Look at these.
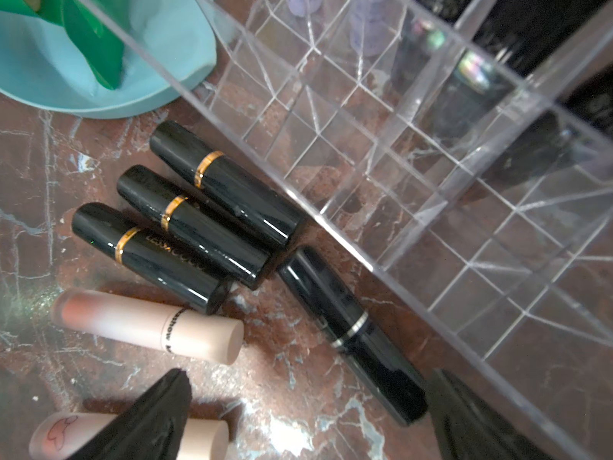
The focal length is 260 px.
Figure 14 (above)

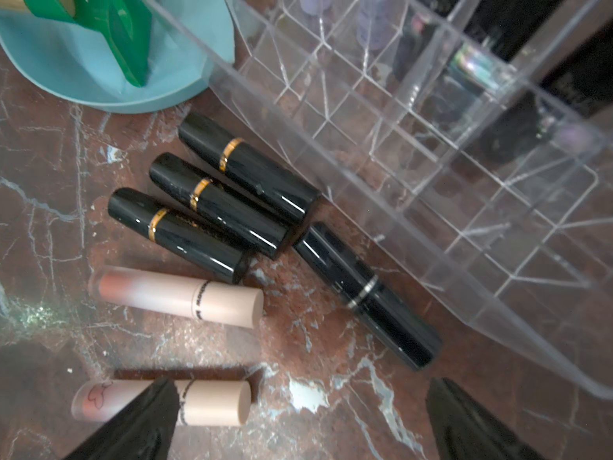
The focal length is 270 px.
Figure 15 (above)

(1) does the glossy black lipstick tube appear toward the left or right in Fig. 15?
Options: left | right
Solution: right
